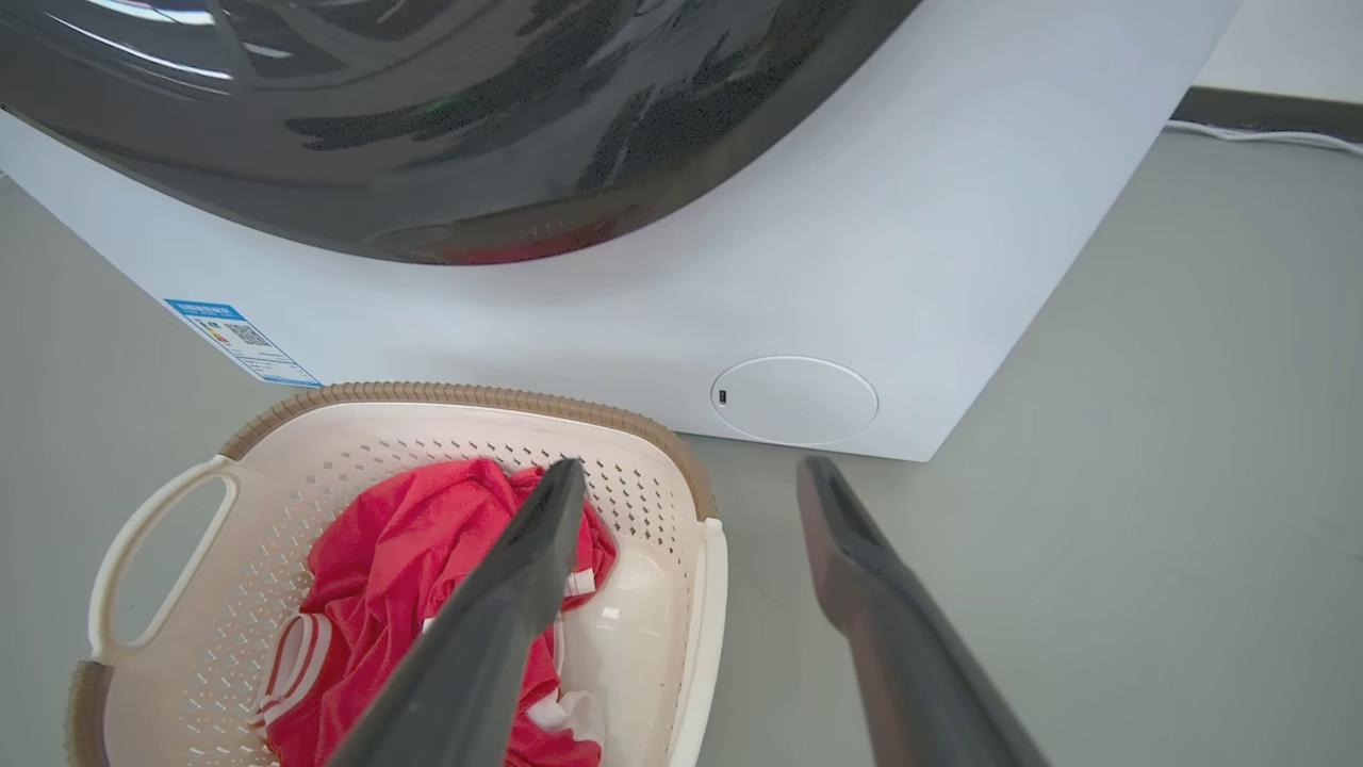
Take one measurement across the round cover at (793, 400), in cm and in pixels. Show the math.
Real size ≈ 10.6 cm
Edges: (711, 394), (877, 408)
Size in pixels = √((877 - 711)² + (408 - 394)²) = 167 px
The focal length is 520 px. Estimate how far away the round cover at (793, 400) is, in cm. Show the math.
Depth = focal length × real size / size in pixels = 520 × 10.6 / 167 = 33.0 cm
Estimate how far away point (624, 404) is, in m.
0.378
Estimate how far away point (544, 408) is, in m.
0.292
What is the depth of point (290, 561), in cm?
32.0
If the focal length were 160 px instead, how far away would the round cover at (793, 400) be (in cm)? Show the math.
Depth = focal length × real size / size in pixels = 160 × 10.6 / 167 = 10.2 cm
